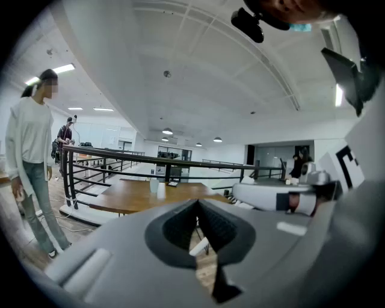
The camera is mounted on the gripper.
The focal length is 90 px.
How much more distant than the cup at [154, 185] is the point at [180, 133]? 21.3 feet
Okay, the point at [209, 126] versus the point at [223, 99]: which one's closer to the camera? the point at [223, 99]
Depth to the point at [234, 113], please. 13.4 feet
